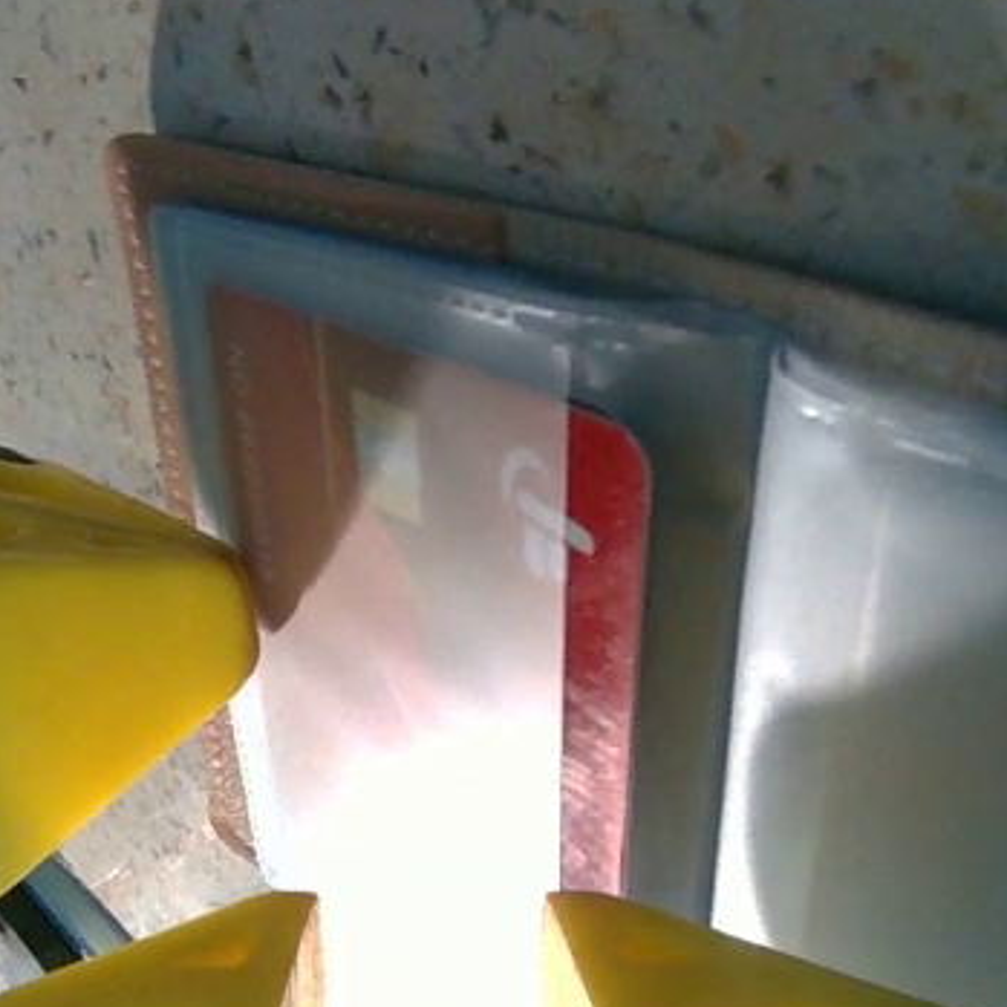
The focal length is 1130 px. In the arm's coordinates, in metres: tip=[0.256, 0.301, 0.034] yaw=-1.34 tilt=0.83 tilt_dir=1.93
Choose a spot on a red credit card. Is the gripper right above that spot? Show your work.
Red credit card: at (440, 515)
Going straight down, the gripper lands at: (588, 824)
Error right in the picture ≈ -0.019 m
Error up in the picture ≈ 0.026 m
Picture right, in the arm's axes = (cos(yaw), sin(yaw)) = (cos(-1.34), sin(-1.34)) = (0.229, -0.973)
Picture up, in the arm's axes = (-sin(yaw), cos(yaw)) = (0.973, 0.229)
Move = error right × picture right + error up × picture up = -0.019 × (0.229, -0.973) + 0.026 × (0.973, 0.229) = (0.021, 0.024) m
New position = tip + move = (0.256, 0.301) + (0.021, 0.024) = (0.277, 0.325) m
Distance to move = √(0.021² + 0.024²) = 0.032 m
Lined up (within 0.02 m)? 0.032 ≥ 0.02, so no
